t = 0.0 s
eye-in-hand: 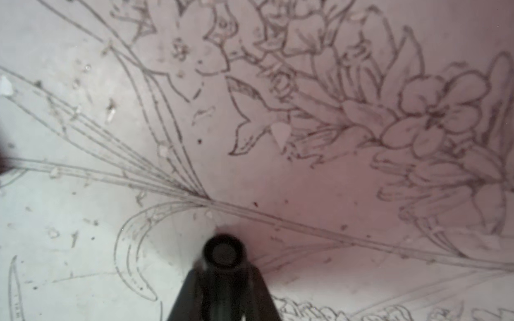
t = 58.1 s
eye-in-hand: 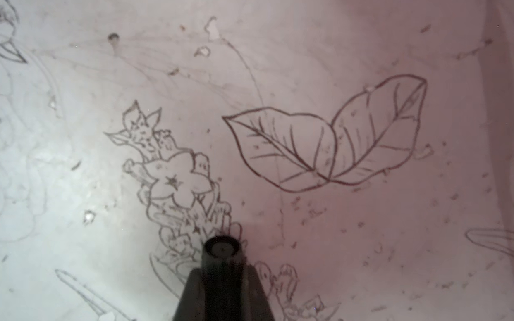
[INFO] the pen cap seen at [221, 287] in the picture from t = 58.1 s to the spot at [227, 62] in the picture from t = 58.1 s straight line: 6.7 centimetres
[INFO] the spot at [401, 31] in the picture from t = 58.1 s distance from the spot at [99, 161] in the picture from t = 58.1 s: 10.3 centimetres
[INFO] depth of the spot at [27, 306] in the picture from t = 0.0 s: 10.6 centimetres
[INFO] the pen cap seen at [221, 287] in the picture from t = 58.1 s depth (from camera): 9.4 centimetres
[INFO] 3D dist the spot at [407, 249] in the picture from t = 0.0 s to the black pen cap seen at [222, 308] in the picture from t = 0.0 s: 6.0 centimetres
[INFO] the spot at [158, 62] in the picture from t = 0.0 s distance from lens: 5.9 centimetres
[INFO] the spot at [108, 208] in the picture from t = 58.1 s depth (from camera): 8.9 centimetres
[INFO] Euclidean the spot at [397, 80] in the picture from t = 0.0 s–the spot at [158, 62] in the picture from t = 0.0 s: 5.4 centimetres
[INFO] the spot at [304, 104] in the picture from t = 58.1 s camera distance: 9.2 centimetres
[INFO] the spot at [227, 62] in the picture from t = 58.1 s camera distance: 8.3 centimetres
